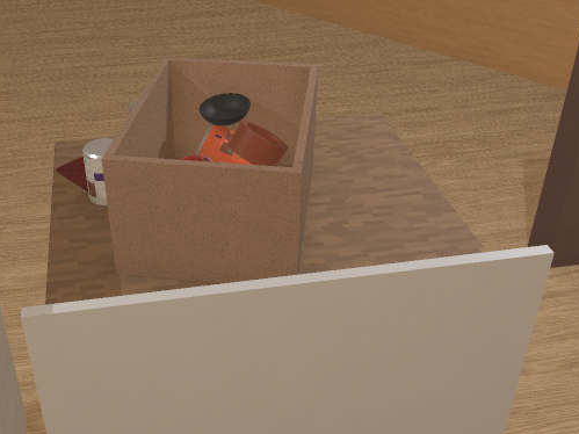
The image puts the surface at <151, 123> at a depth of 4.3ft.
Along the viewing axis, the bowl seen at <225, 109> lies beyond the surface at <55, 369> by 1.3ft.
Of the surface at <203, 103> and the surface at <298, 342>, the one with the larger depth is the surface at <203, 103>.
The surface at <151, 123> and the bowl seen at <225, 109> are 0.6ft apart.
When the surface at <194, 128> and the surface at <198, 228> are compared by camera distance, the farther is the surface at <194, 128>.
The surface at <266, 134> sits 4.5ft from the camera.
